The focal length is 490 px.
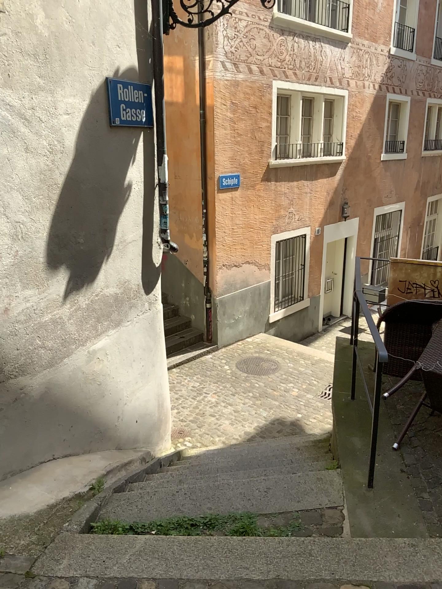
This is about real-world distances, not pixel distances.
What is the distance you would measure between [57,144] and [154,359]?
2058mm

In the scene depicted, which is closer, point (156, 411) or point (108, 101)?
point (108, 101)

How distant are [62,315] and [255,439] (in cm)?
226

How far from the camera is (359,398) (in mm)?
4066

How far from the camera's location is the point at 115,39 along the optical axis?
3.24m

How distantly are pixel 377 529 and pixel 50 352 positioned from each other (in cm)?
214

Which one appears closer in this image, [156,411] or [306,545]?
[306,545]

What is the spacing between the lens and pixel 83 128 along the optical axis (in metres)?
3.06

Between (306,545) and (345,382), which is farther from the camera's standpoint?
(345,382)

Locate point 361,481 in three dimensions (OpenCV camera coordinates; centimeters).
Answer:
(86, 116, 301)

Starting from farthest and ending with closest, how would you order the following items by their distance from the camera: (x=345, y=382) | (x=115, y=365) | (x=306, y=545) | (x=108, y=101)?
1. (x=345, y=382)
2. (x=115, y=365)
3. (x=108, y=101)
4. (x=306, y=545)

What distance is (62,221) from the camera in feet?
9.82

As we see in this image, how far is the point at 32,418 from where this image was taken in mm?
3031

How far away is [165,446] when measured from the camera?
4445mm

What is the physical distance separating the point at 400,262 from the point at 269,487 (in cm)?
271

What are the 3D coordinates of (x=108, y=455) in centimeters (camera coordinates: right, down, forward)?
(-82, 118, 355)

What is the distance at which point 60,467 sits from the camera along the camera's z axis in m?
3.17

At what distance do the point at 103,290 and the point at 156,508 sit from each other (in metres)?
1.52

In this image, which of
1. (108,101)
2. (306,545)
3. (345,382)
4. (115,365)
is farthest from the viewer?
(345,382)

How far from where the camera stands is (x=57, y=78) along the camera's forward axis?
282 cm

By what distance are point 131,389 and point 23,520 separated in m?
1.51

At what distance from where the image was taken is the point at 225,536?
97.0 inches

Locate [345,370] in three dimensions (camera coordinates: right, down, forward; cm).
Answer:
(110, 69, 438)
